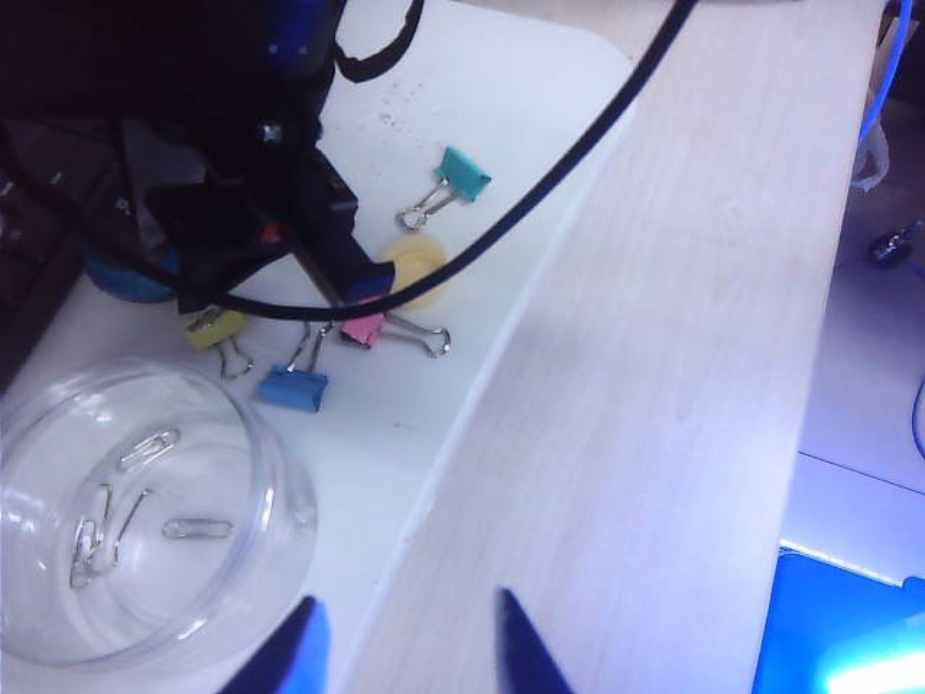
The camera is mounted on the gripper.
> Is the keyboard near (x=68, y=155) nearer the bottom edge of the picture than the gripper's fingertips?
No.
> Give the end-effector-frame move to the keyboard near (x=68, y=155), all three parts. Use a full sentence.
The fingertips will meet the keyboard near (x=68, y=155) after a gripper-frame move of 19.4 centimetres to the left, 0.5 centimetres up and 26.5 centimetres forward.
